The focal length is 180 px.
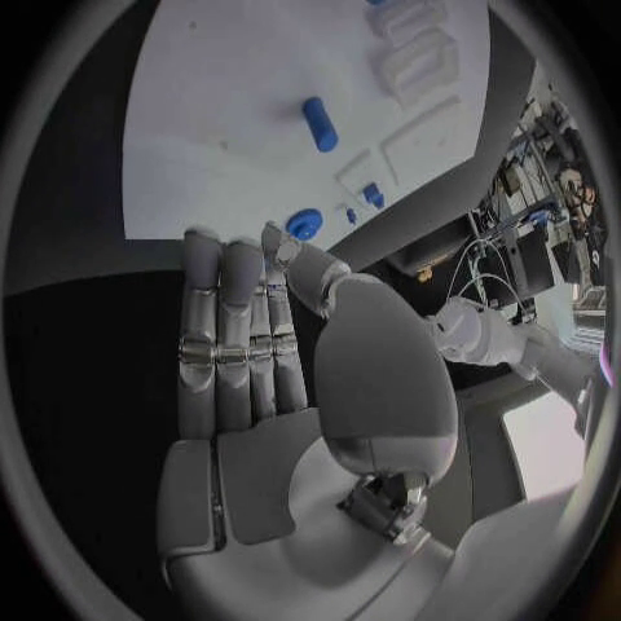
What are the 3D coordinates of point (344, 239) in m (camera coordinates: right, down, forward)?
(0.099, -0.143, 0.424)

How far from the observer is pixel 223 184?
150 millimetres

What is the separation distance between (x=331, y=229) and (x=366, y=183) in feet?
0.398

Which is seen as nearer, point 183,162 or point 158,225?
point 183,162

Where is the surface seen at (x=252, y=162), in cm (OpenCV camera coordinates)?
(-5.1, -11.4, 14.1)

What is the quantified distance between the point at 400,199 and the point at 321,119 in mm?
292

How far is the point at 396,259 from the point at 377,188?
4.150 ft

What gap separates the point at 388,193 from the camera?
26.3cm

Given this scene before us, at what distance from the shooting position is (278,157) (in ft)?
0.479

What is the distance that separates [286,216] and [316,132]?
15.2cm

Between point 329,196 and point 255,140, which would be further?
point 329,196

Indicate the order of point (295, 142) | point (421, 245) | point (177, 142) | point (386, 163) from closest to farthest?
point (177, 142) → point (295, 142) → point (386, 163) → point (421, 245)

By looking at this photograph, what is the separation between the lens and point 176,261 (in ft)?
0.772

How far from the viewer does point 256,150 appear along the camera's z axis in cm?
13.0

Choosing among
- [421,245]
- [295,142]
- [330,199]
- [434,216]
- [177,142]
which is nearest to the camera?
[177,142]

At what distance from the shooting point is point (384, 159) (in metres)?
0.184

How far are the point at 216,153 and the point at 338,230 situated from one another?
10.82 inches

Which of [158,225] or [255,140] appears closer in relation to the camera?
[255,140]

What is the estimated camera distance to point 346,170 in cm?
19.0

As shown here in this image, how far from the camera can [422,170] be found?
8.41 inches

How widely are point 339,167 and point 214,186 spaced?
0.478 ft

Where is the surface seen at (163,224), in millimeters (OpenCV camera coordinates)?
(-168, -81, 156)

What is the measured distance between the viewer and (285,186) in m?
0.189
